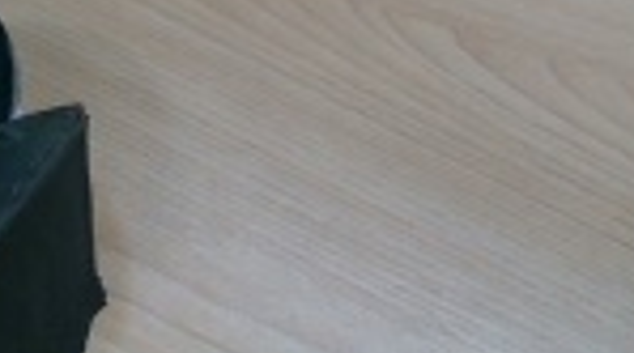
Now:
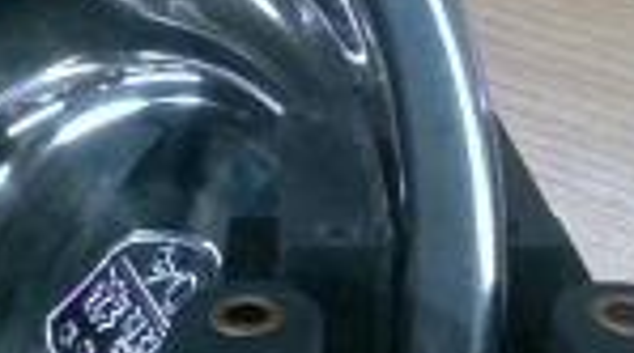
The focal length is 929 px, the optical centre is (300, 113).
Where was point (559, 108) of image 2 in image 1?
[312, 210]
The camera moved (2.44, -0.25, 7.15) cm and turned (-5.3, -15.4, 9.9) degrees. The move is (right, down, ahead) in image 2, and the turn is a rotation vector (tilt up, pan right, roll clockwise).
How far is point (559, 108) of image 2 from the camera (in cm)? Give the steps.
In image 1: (312, 210)
Lens distortion: small
Corrected for the turn = (312, 210) rotated by (5.3, 15.4, -9.9) degrees = (577, 100)
Disparity in x = 577 − 559 = 18 px
Pixels from centre = 577 − 300 = 277 px
Depth = (focal length × move right − pixels from centre × move ahead) ÷ disparity = (929 × 2.44 − 277 × 7.15) ÷ 18 = (2266.76 − 1980.55) ÷ 18 = 286.21 ÷ 18 = 15.9 cm
